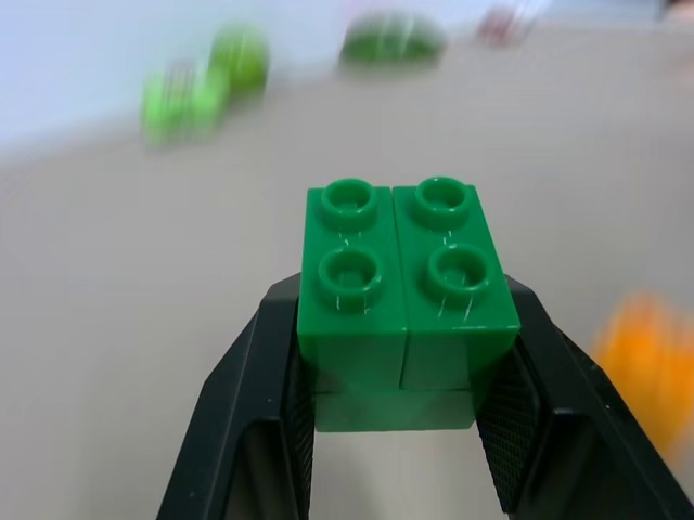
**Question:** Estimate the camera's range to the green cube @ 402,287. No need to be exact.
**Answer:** 7 cm

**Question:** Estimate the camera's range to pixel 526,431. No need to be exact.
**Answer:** 6 cm

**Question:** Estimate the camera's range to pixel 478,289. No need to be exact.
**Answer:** 6 cm

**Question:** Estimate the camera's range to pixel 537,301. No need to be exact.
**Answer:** 8 cm

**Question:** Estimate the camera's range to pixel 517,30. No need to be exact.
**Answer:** 71 cm

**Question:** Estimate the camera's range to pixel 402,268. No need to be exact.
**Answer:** 7 cm

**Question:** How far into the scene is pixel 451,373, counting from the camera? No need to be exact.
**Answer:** 7 cm

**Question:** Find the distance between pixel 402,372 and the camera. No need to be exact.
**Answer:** 7 cm

